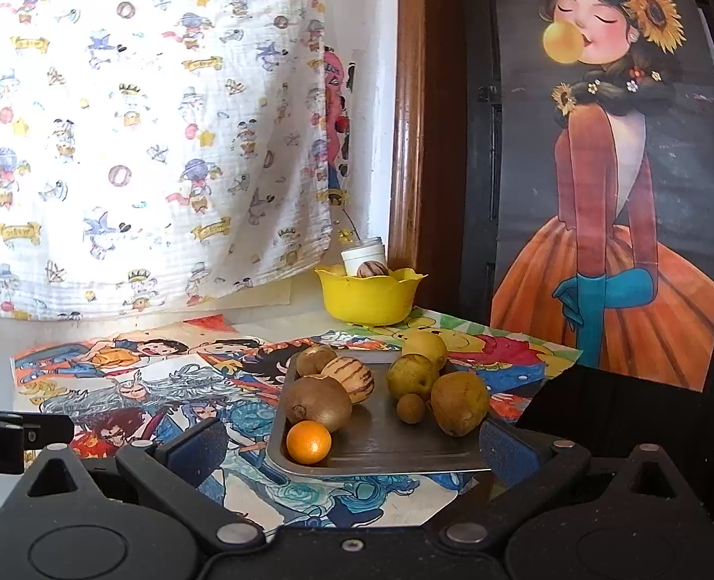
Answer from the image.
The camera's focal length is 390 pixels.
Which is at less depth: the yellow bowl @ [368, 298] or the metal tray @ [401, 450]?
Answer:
metal tray
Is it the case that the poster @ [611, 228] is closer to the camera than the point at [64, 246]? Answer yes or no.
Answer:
no
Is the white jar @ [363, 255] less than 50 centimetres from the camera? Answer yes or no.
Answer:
no
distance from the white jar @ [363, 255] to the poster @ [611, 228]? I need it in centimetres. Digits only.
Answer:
57.7
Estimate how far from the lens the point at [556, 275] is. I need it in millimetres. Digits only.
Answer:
849
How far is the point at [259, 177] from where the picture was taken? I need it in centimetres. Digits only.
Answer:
67.7
